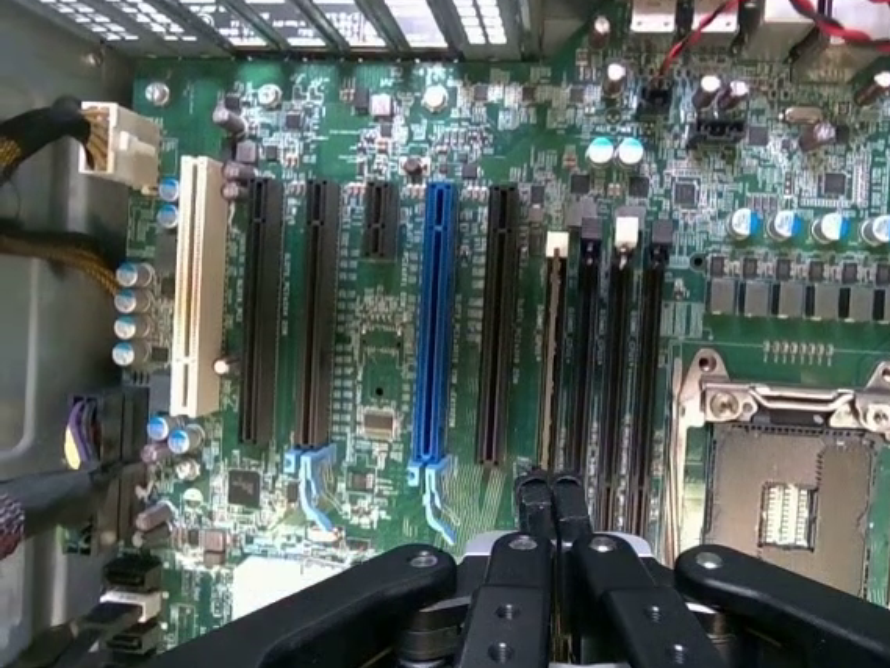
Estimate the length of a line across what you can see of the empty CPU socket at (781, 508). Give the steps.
True size ≈ 4.9 cm
Edges: (708, 503), (866, 514)
Size in the image = √((866 - 708)² + (514 - 503)²) = 158 px
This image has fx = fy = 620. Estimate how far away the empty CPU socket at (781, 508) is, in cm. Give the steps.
Depth = focal length · true size / size in the image = 620 · 4.9 / 158 = 19.2 cm
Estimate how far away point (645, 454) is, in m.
0.20
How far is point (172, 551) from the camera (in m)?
0.22
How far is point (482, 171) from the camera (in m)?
0.20
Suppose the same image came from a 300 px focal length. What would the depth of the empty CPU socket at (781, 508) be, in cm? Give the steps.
Depth = focal length · true size / size in the image = 300 · 4.9 / 158 = 9.3 cm
